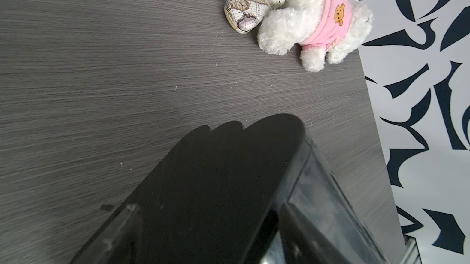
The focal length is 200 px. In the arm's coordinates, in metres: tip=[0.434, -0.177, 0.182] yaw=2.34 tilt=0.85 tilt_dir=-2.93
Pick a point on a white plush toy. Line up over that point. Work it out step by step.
White plush toy: at (324, 20)
Going straight down, the gripper lands at: (133, 178)
Offset right in the image ≈ 0.320 m
Offset up in the image ≈ 0.260 m
Image right, in the arm's axes = (cos(yaw), sin(yaw)) = (cos(2.34), sin(2.34)) = (-0.696, 0.718)
Image up, in the arm's axes = (-sin(yaw), cos(yaw)) = (-0.718, -0.696)
Move = offset right × image right + offset up × image up = 0.320 × (-0.696, 0.718) + 0.260 × (-0.718, -0.696) = (-0.409, 0.049) m
New position = tip + move = (0.434, -0.177) + (-0.409, 0.049) = (0.025, -0.128) m
Length of the move = √((-0.409)² + 0.049²) = 0.412 m
Lined up before the move (within 0.02 m)? 0.412 ≥ 0.02, so no
